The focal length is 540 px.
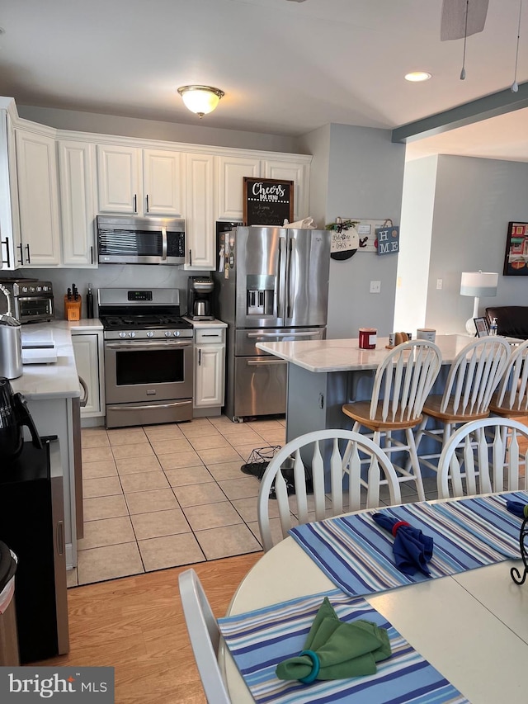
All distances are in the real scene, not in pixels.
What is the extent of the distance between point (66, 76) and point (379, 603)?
3837 millimetres

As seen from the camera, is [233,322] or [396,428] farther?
[233,322]

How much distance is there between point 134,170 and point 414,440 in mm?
3116

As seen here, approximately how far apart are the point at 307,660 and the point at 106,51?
3.41 meters

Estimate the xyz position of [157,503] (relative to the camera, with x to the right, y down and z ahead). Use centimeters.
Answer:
(-62, 88, 313)

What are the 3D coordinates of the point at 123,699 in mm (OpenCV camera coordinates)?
(-456, 1125, 1741)

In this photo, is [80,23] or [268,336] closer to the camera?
[80,23]

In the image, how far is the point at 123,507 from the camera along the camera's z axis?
3.09m

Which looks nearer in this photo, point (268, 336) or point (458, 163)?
point (268, 336)

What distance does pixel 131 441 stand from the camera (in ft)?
13.7

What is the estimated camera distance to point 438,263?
251 inches

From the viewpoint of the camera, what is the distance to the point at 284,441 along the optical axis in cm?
418

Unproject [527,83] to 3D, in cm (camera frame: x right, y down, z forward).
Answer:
(172, -175, 351)

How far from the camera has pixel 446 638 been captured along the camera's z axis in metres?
1.00

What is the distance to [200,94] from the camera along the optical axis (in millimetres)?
3781

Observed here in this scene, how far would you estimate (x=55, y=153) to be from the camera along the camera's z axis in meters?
4.23

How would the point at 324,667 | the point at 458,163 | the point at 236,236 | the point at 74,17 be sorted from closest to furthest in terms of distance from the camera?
the point at 324,667
the point at 74,17
the point at 236,236
the point at 458,163

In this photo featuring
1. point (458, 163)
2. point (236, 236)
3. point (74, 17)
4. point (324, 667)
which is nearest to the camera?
point (324, 667)

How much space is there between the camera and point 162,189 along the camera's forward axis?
4609mm

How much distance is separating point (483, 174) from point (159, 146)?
3.99 metres

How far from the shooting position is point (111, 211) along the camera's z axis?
14.8 ft

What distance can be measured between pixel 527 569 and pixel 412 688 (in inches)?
18.4

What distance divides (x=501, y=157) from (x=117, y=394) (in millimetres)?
5124
